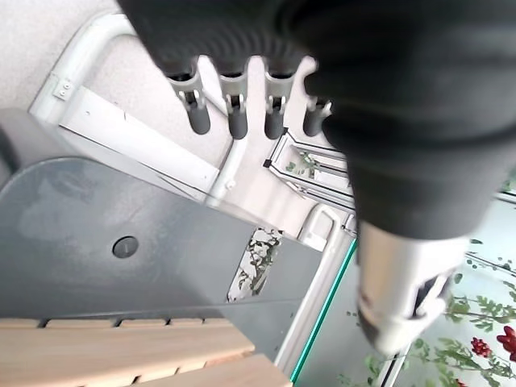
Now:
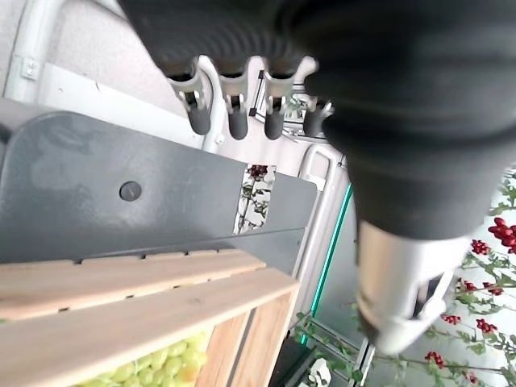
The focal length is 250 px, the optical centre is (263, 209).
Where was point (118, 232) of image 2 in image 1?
[97, 291]
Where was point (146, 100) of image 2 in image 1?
[168, 137]
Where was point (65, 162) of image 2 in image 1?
[62, 210]
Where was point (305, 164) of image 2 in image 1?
[309, 222]
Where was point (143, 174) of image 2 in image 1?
[143, 229]
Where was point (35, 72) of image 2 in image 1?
[68, 94]
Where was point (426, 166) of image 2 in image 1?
on the gripper
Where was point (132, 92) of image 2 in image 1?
[157, 127]
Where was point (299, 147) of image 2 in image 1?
[306, 204]
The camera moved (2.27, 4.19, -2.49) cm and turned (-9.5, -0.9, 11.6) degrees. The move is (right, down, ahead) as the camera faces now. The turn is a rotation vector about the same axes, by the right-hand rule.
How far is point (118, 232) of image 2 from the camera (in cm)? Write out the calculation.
Same point in image 1: (97, 291)
Lens distortion: small
Corrected for the turn = (97, 291) rotated by (9.5, 0.9, -11.6) degrees = (125, 276)
Disparity in y = 276 − 232 = 44 px
Pixels from centre = 276 − 209 = 67 px
Depth = (focal length × move down − pixels from centre × move ahead) ÷ disparity = (250 × 4.19 − 67 × (-2.49)) ÷ 44 = (1047.5 − (-166.83)) ÷ 44 = 1214.33 ÷ 44 = 27.6 cm
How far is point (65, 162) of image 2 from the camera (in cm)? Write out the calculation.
Same point in image 1: (62, 210)
Lens distortion: small
Corrected for the turn = (62, 210) rotated by (9.5, 0.9, -11.6) degrees = (69, 209)
Disparity in y = 209 − 162 = 47 px
Pixels from centre = 209 − 209 = 0 px
Depth = (focal length × move down − pixels from centre × move ahead) ÷ disparity = (250 × 4.19 − 0 × (-2.49)) ÷ 47 = (1047.5 − 0) ÷ 47 = 1047.5 ÷ 47 = 22.3 cm
